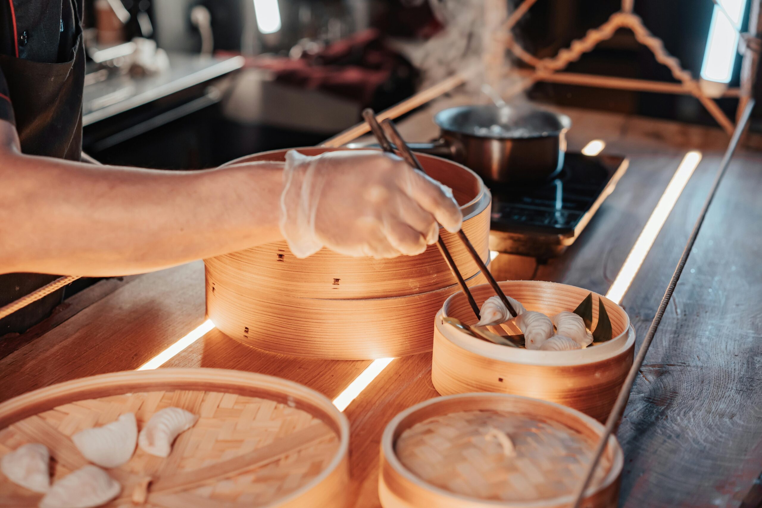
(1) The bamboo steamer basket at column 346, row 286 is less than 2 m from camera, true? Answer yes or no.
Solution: Yes
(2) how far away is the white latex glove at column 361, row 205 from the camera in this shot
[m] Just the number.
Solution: 0.94
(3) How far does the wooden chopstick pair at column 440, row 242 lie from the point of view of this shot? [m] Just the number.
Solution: 1.02
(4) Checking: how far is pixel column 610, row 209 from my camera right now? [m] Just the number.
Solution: 1.62
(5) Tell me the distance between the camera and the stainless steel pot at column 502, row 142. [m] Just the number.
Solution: 1.50
